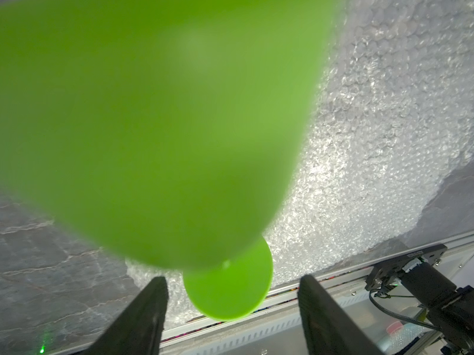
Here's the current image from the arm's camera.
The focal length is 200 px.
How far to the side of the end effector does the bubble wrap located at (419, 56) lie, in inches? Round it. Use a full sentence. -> The lateral move that lines the hand up with the bubble wrap located at (419, 56) is 6 in right.
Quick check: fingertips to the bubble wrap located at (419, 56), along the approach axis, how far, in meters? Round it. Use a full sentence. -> In the pointing direction, the distance still to close between the jaws and the bubble wrap located at (419, 56) is 0.13 m.
